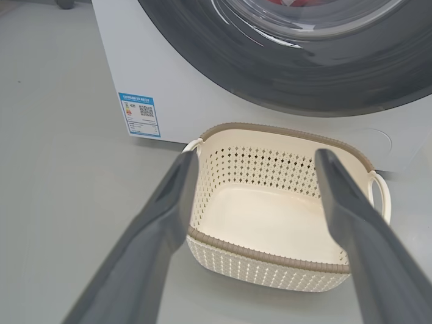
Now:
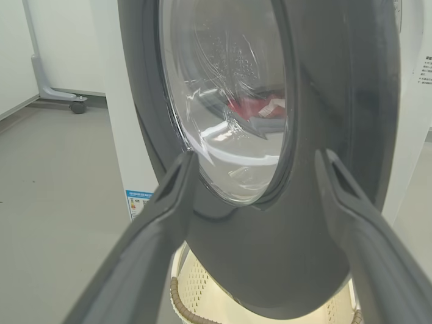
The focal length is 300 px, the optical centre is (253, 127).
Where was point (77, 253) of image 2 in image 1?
[70, 159]
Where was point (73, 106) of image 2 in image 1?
[59, 0]
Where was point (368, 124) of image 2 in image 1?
moved
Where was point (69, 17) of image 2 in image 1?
out of view
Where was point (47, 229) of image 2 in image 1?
[35, 132]
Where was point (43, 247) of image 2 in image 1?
[32, 151]
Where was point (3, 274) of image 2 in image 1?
out of view
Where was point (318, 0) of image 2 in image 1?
out of view
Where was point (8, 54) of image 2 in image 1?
out of view
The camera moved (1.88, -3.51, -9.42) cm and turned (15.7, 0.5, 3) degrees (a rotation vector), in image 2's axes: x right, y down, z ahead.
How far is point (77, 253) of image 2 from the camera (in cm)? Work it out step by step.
In image 1: (70, 159)
Lens distortion: small
Without the rotation = (70, 159) rotated by (-15.7, -0.5, -3) degrees = (57, 258)
Parallax in x = 57 - 77 = -20 px
Pixels from centre = 57 - 253 = -196 px
Depth = (focal length × move right - pixels from centre × move ahead) / parallax = (300 × 1.88 - (-196) × (-9.42)) / (-20) = (564 - 1846.32) / (-20) = -1282.32 / (-20) = 64.1 cm
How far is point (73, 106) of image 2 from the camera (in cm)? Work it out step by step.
In image 1: (59, 0)
Lens distortion: too large to triangulate
Depth ≈ 123.3 cm
